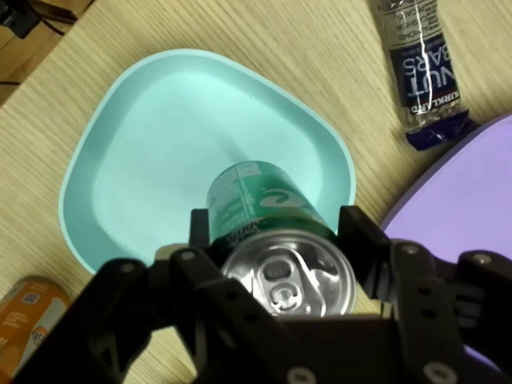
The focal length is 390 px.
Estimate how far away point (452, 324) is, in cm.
8.7
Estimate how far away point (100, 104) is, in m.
0.262
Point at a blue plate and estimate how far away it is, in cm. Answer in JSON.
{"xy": [192, 116], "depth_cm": 28.1}
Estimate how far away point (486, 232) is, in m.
0.298
